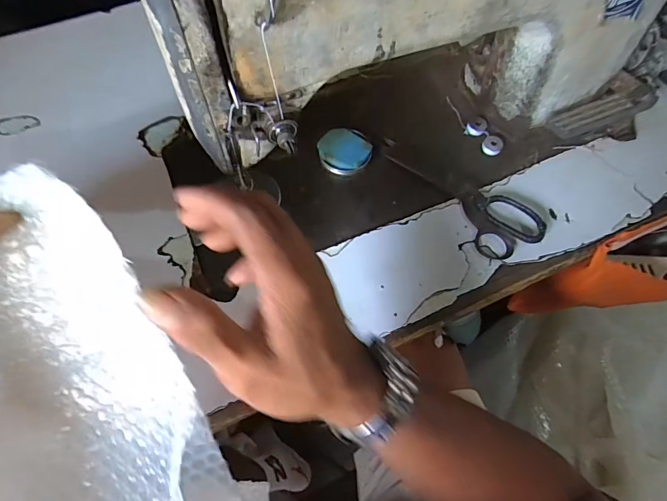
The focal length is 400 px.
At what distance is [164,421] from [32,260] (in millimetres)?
138

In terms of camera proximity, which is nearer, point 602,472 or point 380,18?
point 380,18

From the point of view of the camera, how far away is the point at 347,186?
1.389 ft

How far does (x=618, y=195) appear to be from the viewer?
0.42m

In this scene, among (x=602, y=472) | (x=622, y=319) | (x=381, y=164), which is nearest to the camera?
(x=381, y=164)

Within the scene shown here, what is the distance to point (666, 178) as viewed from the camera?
1.438ft

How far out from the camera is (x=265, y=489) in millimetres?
424

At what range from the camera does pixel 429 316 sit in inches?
14.47

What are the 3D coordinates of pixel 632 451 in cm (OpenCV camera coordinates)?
(60.5, 40.7, 82.2)

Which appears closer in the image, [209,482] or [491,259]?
[209,482]

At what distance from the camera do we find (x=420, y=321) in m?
0.37

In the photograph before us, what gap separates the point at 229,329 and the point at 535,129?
401mm

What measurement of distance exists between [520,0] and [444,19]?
61 mm

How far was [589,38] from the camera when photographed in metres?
0.34

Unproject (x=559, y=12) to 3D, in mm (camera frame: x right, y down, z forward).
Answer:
(170, -179, 305)

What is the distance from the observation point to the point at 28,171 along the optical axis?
209 millimetres

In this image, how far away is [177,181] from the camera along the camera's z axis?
42.2cm

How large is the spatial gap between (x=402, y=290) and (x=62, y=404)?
27.7 cm

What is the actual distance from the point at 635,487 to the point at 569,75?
35.44 inches

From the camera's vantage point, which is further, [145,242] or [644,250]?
[644,250]

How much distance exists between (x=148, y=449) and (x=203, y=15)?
27.8 centimetres

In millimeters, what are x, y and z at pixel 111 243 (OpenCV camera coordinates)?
(-139, -4, 251)

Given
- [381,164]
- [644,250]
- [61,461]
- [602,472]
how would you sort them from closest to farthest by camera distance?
[61,461]
[381,164]
[644,250]
[602,472]
